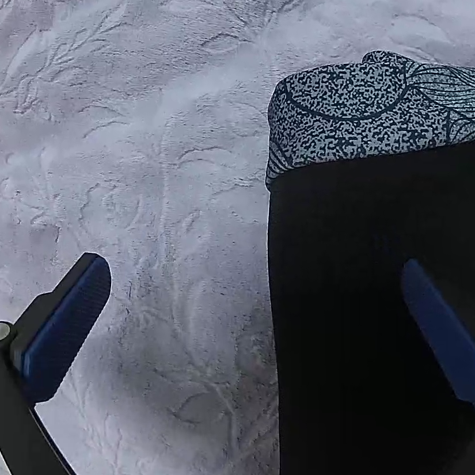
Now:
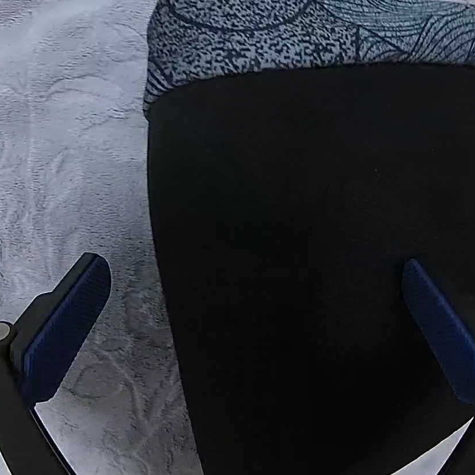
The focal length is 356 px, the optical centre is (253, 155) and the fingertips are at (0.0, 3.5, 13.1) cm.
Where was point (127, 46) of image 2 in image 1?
[250, 123]
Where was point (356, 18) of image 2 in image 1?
[447, 99]
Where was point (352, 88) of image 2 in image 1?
[446, 165]
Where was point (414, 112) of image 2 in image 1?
out of view
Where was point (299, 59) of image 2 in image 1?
[398, 145]
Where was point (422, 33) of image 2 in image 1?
out of view
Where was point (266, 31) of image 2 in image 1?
[370, 120]
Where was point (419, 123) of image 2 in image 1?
out of view
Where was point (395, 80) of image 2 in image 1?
out of view
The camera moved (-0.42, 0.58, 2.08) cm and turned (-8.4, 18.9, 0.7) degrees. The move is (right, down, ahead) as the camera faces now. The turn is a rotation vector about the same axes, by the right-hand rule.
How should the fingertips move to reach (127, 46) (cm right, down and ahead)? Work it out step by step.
In image 1: (250, 123)
Lens distortion: too large to triangulate
Estimated depth ≈ 13.7 cm
Right of the camera ≈ -5.2 cm
Down from the camera ≈ -4.5 cm
From the fingertips = (right, down, depth) - fingertips = (-5.2, -4.5, 13.7) - (0.0, 3.5, 13.1) = (-5.2, -8.0, 0.6) cm
Between the fingers? no
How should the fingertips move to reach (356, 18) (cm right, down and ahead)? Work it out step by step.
In image 1: (447, 99)
Lens distortion: too large to triangulate
Estimated depth ≈ 14.4 cm
Right of the camera ≈ 4.5 cm
Down from the camera ≈ -6.0 cm
From the fingertips = (right, down, depth) - fingertips = (4.5, -6.0, 14.4) - (0.0, 3.5, 13.1) = (4.5, -9.5, 1.3) cm
Between the fingers? no
